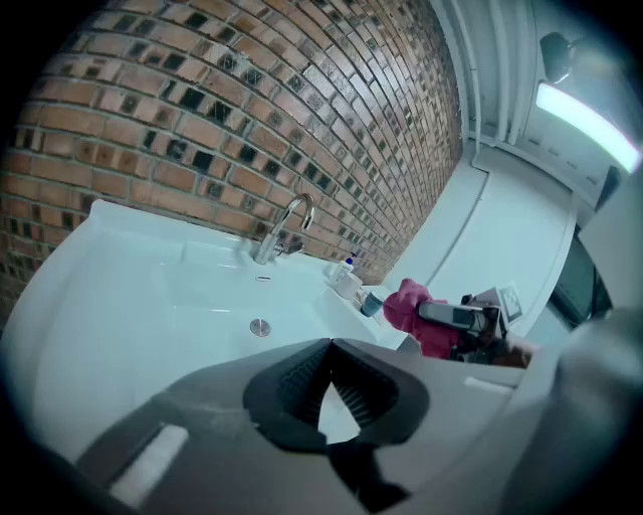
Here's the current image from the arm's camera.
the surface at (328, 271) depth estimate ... 727 mm
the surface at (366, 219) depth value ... 760 mm
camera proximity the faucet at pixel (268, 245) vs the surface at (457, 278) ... the faucet at pixel (268, 245)
